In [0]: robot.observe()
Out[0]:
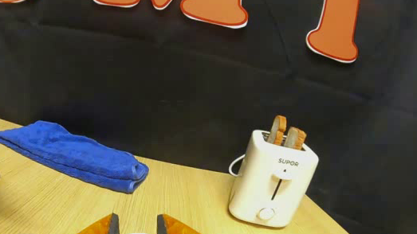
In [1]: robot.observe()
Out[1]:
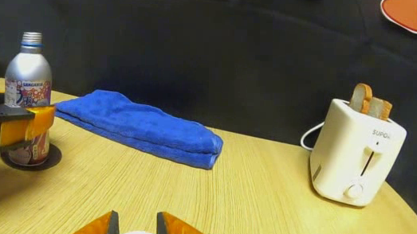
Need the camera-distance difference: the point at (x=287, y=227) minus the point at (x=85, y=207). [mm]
56
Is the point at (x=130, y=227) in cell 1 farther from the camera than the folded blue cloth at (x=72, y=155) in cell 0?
no
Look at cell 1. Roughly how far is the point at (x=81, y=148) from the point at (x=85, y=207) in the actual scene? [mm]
166
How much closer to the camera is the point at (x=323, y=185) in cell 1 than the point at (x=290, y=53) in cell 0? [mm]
154
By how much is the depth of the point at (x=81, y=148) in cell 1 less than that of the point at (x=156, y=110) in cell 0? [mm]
219
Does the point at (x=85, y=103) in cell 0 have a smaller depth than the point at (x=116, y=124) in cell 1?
no
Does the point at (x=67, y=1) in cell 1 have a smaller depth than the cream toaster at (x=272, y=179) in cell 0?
no
